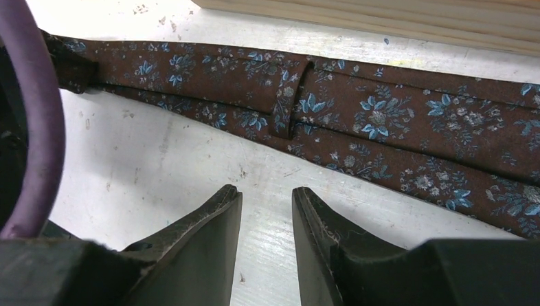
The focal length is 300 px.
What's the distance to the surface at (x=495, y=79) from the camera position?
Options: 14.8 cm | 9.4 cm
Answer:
14.8 cm
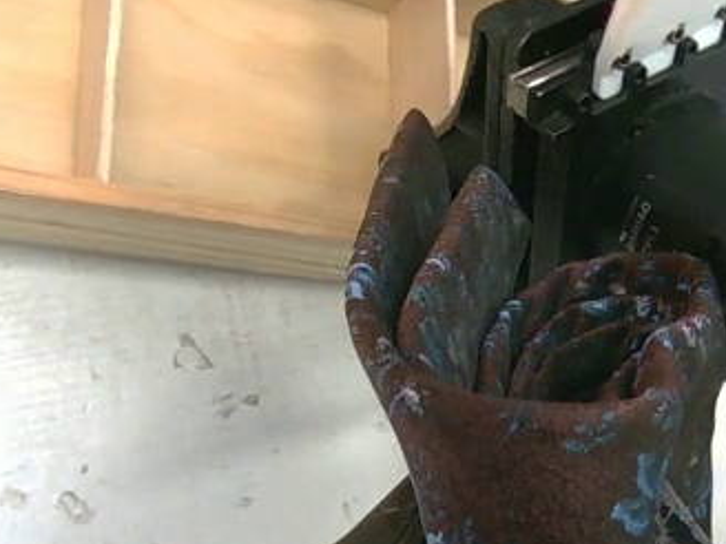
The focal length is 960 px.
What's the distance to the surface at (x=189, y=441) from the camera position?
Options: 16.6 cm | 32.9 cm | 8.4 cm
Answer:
32.9 cm
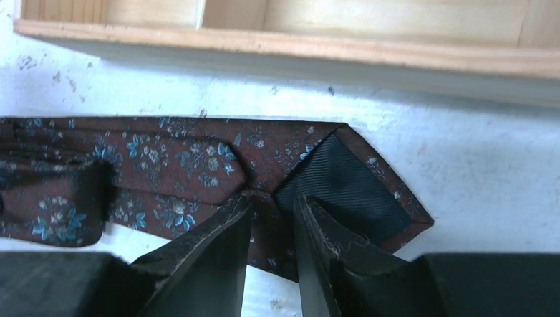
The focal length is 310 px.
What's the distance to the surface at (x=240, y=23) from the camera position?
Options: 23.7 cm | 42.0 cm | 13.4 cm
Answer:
13.4 cm
